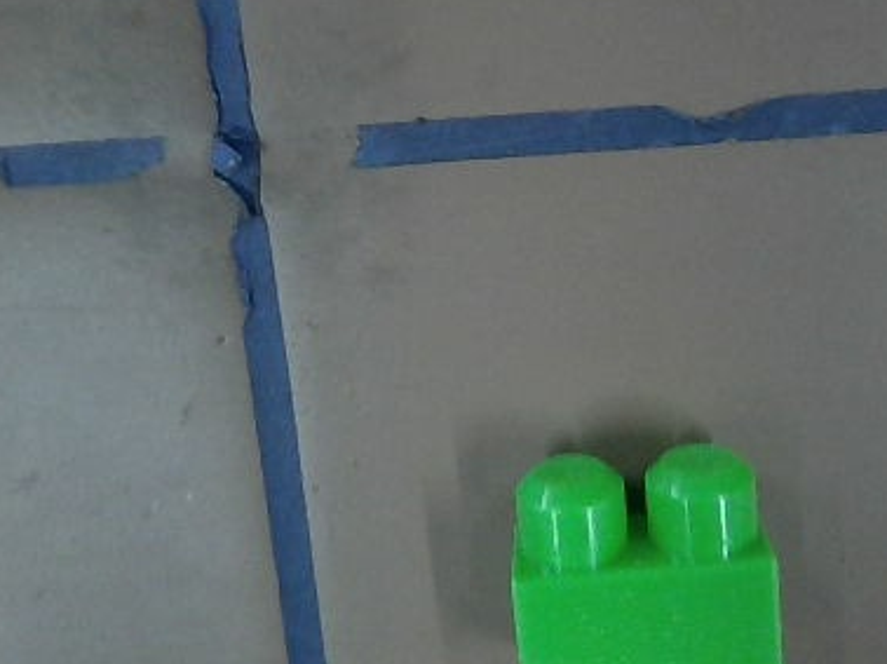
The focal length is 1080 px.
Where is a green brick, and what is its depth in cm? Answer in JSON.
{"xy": [641, 613], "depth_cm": 25.7}
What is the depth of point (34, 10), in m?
0.249
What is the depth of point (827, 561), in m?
0.286
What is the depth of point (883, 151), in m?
0.256
